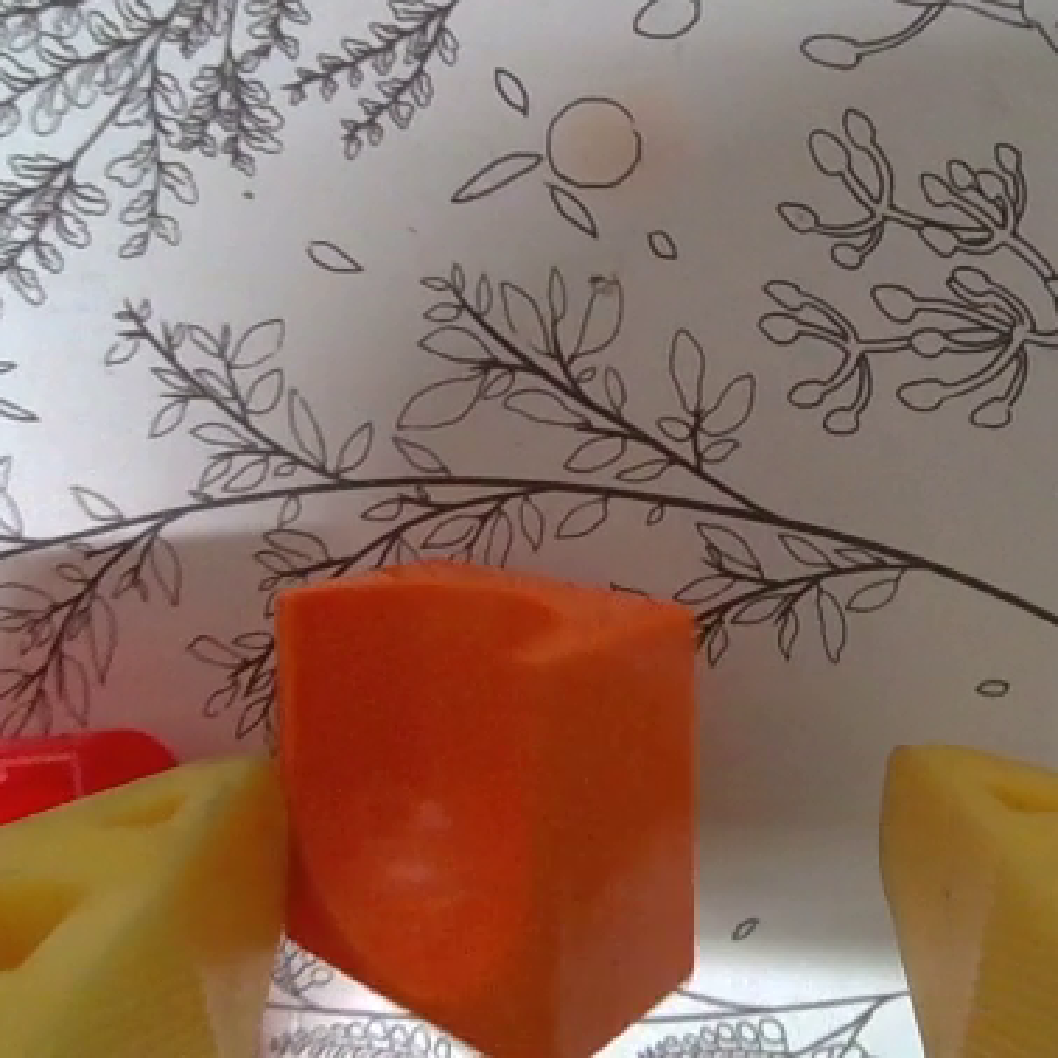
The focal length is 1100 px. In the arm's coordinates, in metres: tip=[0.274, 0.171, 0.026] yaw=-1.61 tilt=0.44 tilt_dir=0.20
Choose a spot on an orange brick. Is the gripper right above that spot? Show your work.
Orange brick: pixel (488, 729)
Spot straight below the gripper: (587, 801)
Error right in the picture: about -0.006 m
Error up in the picture: about 0.010 m
Picture right, in the arm's axes = (cos(yaw), sin(yaw)) = (cos(-1.61), sin(-1.61)) = (-0.039, -0.999)
Picture up, in the arm's axes = (-sin(yaw), cos(yaw)) = (0.999, -0.039)
Move = error right * picture right + error up * picture up = -0.006 * (-0.039, -0.999) + 0.010 * (0.999, -0.039) = (0.010, 0.006) m
New position = tip + move = (0.274, 0.171) + (0.010, 0.006) = (0.284, 0.177) m
Distance to move = sqrt(0.010^2 + 0.006^2) = 0.012 m
Lined up (within 0.02 m)? 0.012 < 0.02, so yes
